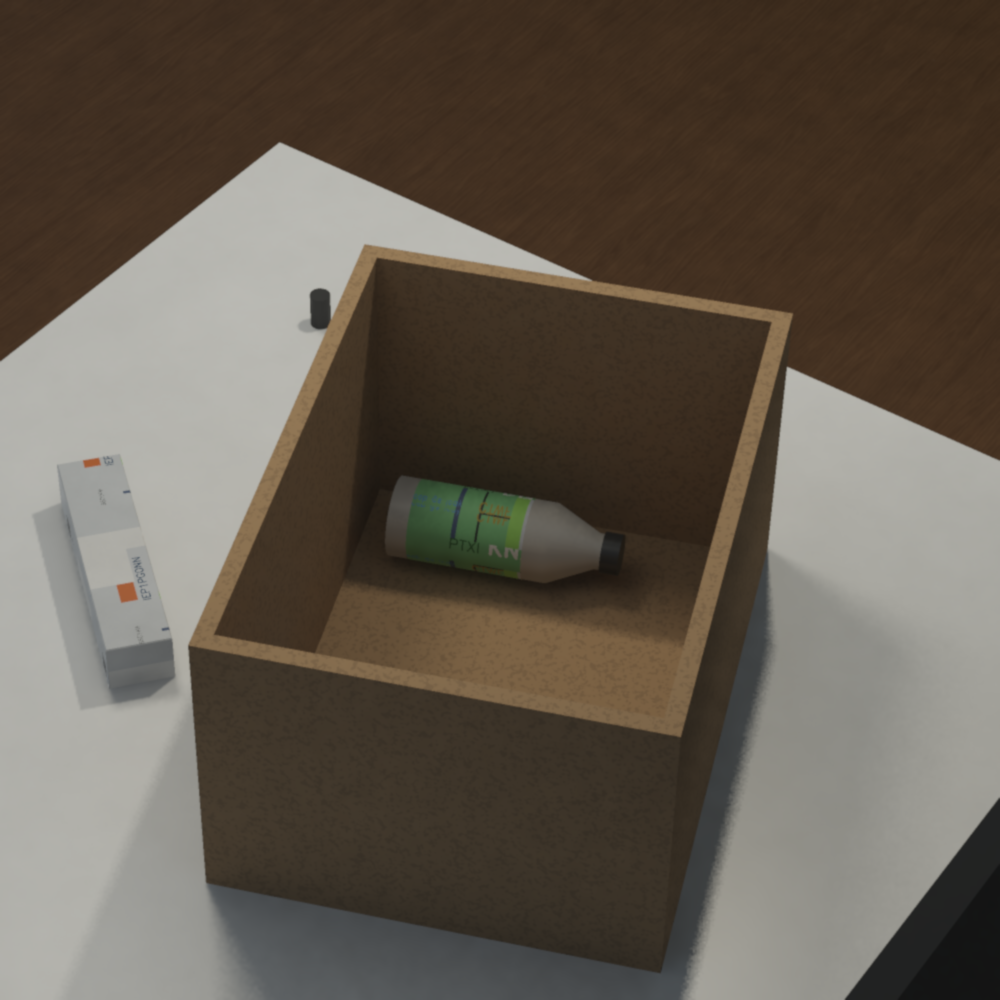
The box near (116, 572) appears at a camera distance of 2.1 m.
The point at (422, 232) has a depth from the camera of 2.5 m.
When the bottle near (495, 533) and the point at (772, 66) are compared by camera distance, the farther is the point at (772, 66).
